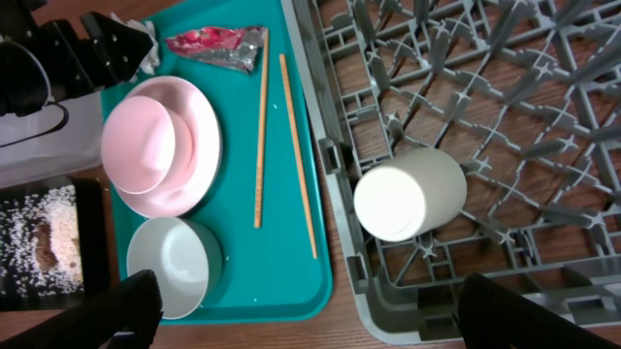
With a tolerance of 30 millimetres, is the gripper pointed at the white cup? Answer yes or no.
no
What planar move lines the claw up with the grey dish rack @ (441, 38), no forward motion (millimeters)? A rough figure will do.
Correction is 100 millimetres to the right and 66 millimetres up.
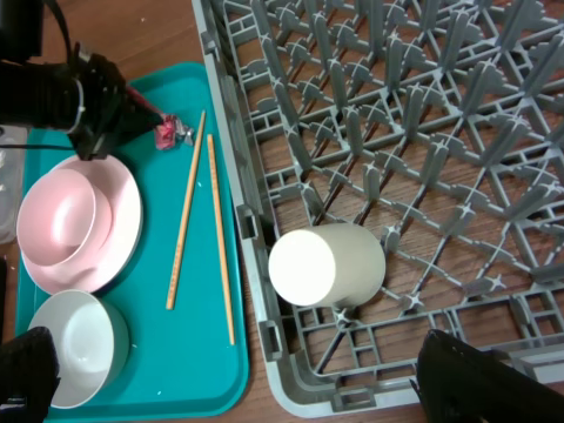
What planar move lines the claw up with the grey dish rack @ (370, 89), no forward motion (millimeters)? A rough figure will do.
Correction is 142 millimetres to the right and 19 millimetres up.
